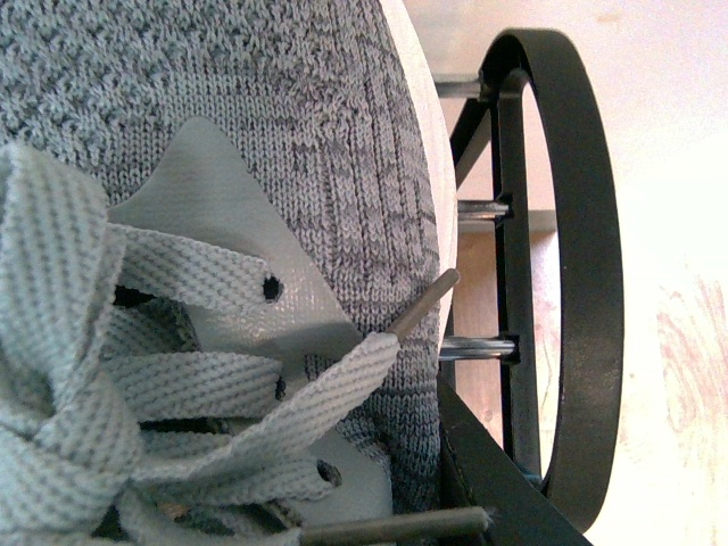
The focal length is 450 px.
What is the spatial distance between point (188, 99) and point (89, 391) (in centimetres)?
5.5

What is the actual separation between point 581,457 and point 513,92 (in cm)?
14.1

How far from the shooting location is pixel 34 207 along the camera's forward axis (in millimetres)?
60

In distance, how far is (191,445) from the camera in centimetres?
6.5

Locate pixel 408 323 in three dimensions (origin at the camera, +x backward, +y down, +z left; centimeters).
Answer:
(-7.4, 0.7, -0.7)

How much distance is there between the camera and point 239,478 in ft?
0.208

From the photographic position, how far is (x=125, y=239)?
0.065m

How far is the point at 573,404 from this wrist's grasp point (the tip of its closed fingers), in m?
0.054

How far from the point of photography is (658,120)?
34.7 centimetres

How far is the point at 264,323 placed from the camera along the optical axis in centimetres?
7.4

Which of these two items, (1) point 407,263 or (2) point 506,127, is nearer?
(1) point 407,263

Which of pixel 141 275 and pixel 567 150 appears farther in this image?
pixel 567 150

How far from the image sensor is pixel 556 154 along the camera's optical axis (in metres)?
0.129

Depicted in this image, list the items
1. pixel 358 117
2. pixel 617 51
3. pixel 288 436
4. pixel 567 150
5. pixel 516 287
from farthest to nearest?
pixel 617 51 > pixel 516 287 > pixel 567 150 > pixel 358 117 > pixel 288 436

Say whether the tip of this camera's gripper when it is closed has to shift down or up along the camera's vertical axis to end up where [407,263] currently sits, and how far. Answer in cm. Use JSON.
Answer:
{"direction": "up", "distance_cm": 2.5}

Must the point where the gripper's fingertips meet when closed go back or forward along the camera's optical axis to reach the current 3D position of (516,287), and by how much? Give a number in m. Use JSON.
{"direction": "forward", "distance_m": 0.083}

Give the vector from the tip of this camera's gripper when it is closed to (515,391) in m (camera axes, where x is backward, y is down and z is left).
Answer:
(-0.074, 0.021, -0.051)

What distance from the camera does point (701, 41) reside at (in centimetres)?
25.8

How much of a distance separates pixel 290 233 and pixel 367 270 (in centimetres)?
1.5

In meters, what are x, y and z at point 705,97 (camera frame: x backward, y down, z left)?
(-0.318, -0.128, -0.242)

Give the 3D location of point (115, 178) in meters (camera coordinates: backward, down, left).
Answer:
(-0.080, -0.018, 0.045)

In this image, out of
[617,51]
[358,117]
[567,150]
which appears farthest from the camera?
[617,51]

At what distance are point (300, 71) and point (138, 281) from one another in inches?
1.99

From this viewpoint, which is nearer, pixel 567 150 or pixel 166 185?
pixel 166 185

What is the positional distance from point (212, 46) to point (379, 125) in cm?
3.6

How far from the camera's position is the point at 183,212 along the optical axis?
3.04 inches
